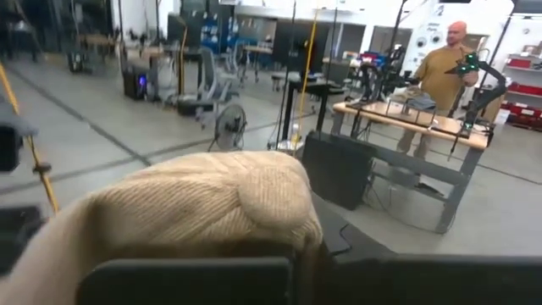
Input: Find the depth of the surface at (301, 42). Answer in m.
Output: 2.64 m.
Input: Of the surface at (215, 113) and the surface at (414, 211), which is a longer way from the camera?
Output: The surface at (215, 113).
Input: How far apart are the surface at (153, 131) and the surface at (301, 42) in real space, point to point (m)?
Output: 2.25 m.
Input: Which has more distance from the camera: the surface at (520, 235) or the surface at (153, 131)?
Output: The surface at (153, 131).
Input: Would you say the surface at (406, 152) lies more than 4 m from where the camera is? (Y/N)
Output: N.
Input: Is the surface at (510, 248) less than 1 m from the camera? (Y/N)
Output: N.
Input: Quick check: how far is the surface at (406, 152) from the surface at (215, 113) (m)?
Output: 2.84 m.
